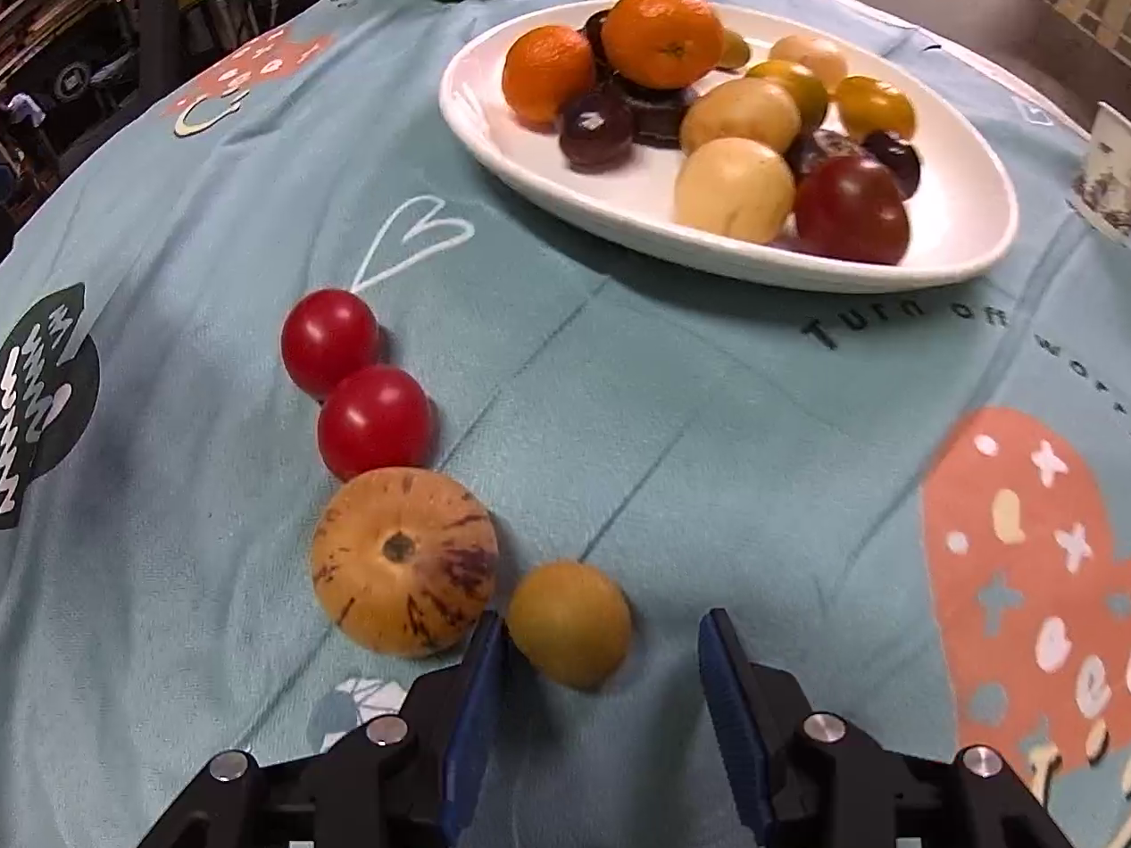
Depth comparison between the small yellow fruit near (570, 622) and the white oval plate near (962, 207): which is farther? the white oval plate
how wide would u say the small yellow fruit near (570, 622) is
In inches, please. 1.1 inches
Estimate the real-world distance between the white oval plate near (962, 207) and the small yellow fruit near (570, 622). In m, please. 0.231 meters
